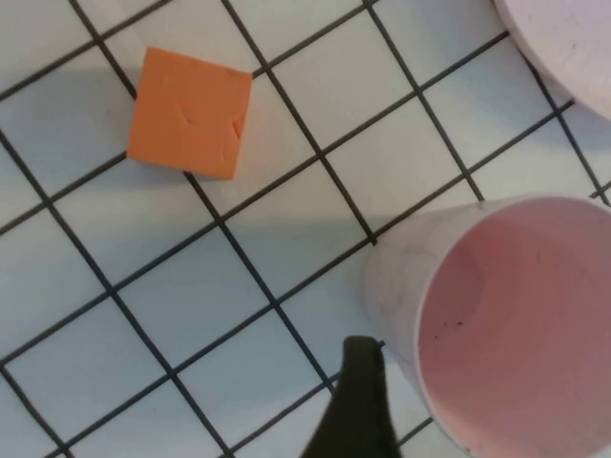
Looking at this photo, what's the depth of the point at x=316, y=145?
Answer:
Roughly 26.2cm.
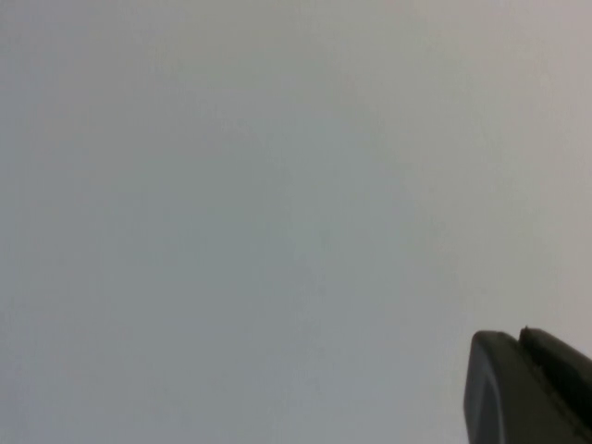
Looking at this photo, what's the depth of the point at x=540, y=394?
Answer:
Roughly 8.7cm.
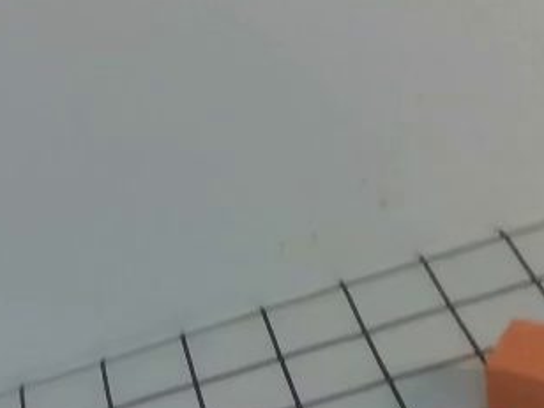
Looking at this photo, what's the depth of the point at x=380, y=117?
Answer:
Roughly 58.4cm.
